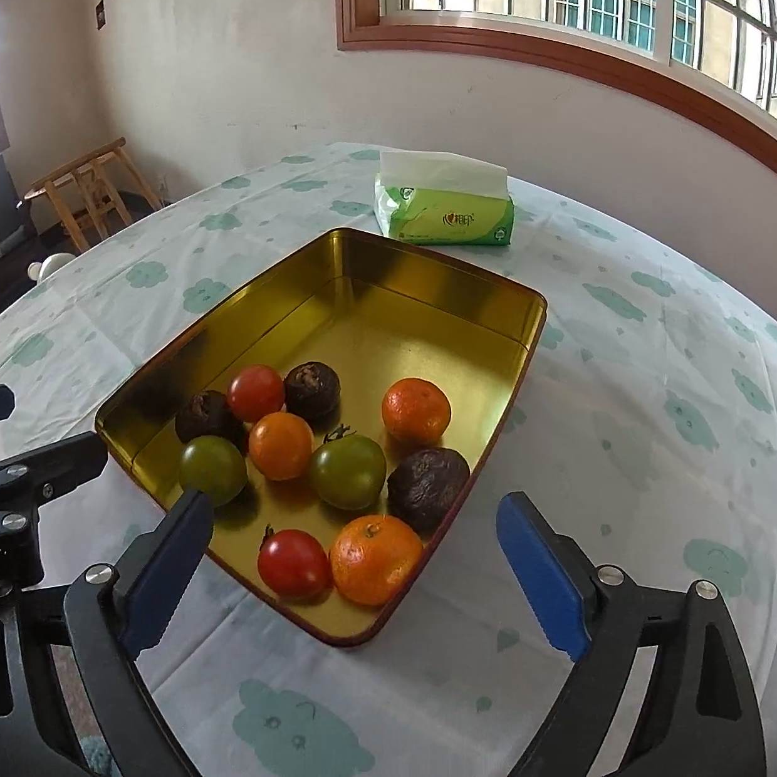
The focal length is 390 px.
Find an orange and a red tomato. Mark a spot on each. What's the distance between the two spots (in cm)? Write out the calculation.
Orange: pixel (374, 554), depth: about 14.3 cm
Red tomato: pixel (255, 393), depth: about 20.5 cm
Offset in the image plane: about 8.8 cm
Depth offset = 20.5 - 14.3 = 6.2 cm
Straight-line distance = sqrt(offset in the image plane^2 + depth offset^2) = sqrt(8.8^2 + 6.2^2) = 10.8 cm
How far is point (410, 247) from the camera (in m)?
0.270
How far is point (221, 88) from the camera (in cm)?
104.9
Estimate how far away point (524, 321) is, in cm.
25.1
